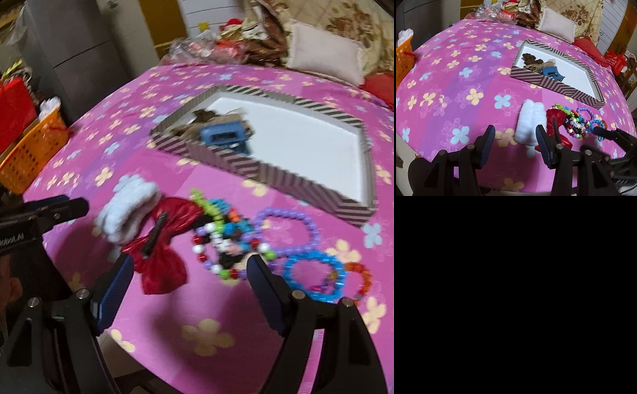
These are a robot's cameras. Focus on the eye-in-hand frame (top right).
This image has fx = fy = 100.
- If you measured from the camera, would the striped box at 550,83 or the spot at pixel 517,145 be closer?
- The spot at pixel 517,145, it seems.
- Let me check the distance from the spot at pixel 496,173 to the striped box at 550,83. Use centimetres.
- 23.1 centimetres
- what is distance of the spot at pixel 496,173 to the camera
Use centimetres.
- I'd say 12.8 centimetres.
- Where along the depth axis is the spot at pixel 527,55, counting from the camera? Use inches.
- Roughly 11.9 inches from the viewpoint.
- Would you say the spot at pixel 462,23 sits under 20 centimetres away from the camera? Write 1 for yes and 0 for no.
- 0
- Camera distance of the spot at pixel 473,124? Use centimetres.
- Somewhere near 17.0 centimetres.
